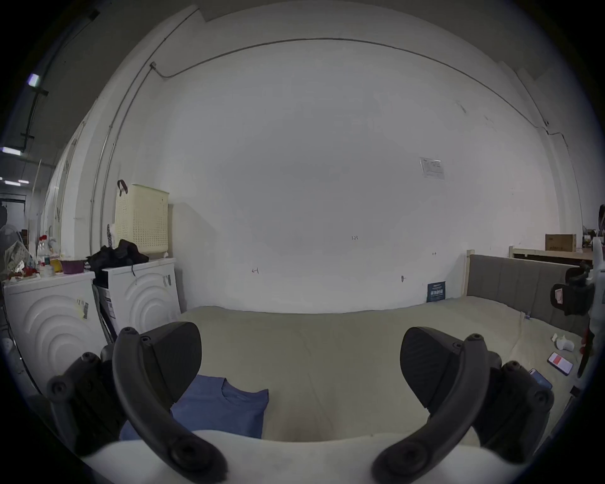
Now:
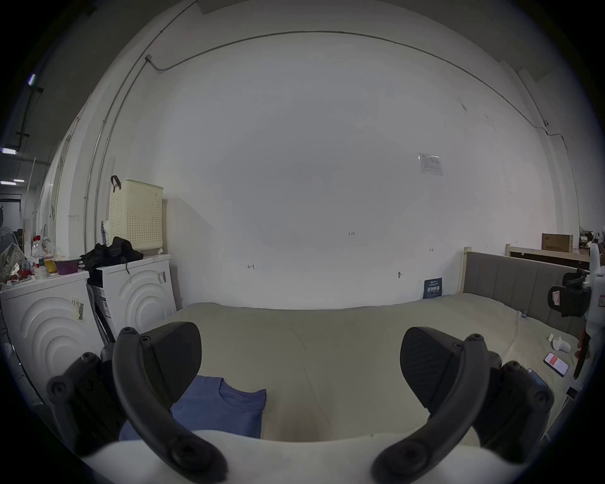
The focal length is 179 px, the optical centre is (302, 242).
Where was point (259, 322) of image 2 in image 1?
[263, 325]
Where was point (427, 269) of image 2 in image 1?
[430, 273]
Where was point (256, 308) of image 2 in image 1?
[260, 312]
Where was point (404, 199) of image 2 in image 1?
[406, 203]
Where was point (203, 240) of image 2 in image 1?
[208, 244]
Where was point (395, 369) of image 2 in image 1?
[396, 370]
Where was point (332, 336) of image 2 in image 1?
[335, 338]
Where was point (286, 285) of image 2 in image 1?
[289, 288]
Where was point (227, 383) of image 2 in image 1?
[230, 383]
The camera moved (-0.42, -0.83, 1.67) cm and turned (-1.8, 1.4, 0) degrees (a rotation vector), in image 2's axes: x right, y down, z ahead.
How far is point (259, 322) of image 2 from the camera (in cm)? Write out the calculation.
In image 1: (263, 325)
Lens distortion: too large to triangulate
Estimated depth ≈ 88.5 cm
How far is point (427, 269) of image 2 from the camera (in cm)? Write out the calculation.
In image 1: (430, 273)
Lens distortion: too large to triangulate
Estimated depth ≈ 108.0 cm
